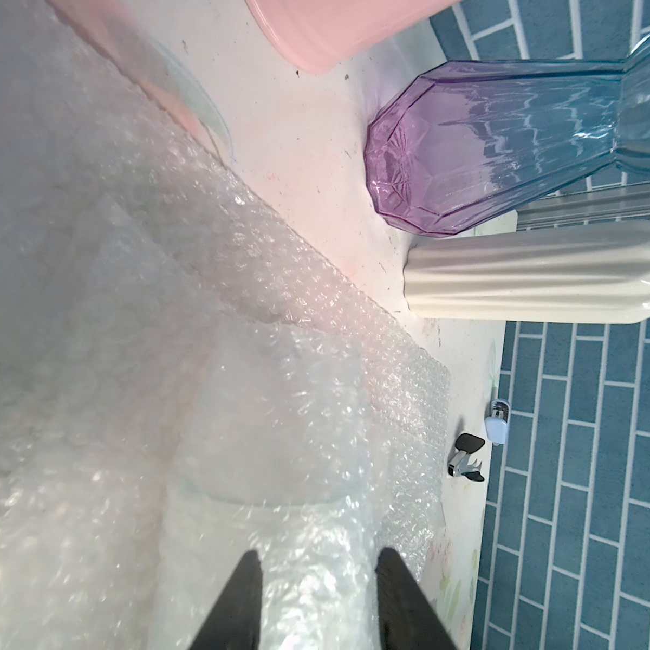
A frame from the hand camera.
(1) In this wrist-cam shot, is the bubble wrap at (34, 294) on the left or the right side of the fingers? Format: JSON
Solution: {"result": "left"}
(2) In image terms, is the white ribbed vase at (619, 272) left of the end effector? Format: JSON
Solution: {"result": false}
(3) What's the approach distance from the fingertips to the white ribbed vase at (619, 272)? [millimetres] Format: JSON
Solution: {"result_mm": 141}
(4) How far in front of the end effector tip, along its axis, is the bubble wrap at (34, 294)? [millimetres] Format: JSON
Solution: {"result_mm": 37}
